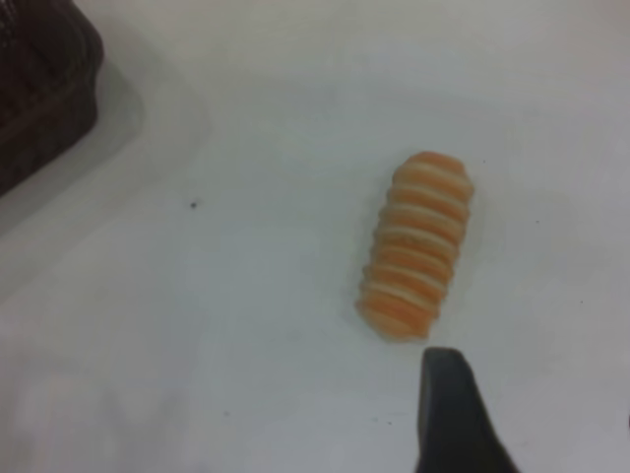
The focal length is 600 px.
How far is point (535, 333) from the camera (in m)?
0.430
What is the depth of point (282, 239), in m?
0.481
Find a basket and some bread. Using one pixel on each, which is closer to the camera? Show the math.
Basket: at (51, 48), depth ≈ 51.3 cm
Bread: at (418, 236), depth ≈ 42.5 cm
Compare the depths: 42.5 < 51.3
Answer: bread
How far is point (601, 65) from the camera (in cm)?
51.3
